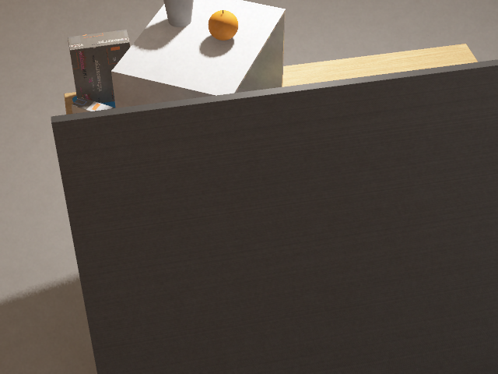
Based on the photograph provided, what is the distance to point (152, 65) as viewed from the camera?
7.692ft

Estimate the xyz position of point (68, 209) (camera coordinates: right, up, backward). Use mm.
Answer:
(-395, -50, -2046)

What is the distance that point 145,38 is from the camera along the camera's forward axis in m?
2.430

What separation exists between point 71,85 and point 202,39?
1668mm

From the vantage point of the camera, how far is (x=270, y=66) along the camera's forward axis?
2.671 m

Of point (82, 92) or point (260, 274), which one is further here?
point (82, 92)

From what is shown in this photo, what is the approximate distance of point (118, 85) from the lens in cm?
235.0

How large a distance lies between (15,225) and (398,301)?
151.3 centimetres

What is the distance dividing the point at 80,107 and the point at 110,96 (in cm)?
10.6

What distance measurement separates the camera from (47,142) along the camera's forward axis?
370.3 centimetres

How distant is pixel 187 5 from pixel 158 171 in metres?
0.591

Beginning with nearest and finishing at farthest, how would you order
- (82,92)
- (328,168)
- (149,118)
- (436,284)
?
(149,118) < (328,168) < (436,284) < (82,92)

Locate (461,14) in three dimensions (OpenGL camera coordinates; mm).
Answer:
(995, 808, -4377)

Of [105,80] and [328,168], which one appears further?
[105,80]

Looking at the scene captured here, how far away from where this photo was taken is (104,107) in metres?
2.650

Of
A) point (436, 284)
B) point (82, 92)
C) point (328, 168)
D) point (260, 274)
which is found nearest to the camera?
point (328, 168)

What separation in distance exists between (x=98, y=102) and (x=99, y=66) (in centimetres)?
12.6

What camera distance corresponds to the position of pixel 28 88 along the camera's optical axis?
3.953m

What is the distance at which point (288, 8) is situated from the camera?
4409mm

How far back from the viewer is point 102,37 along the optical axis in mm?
2616

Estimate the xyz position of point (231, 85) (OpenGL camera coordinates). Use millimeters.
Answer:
(-43, 249, -2288)

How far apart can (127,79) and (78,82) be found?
1.221ft
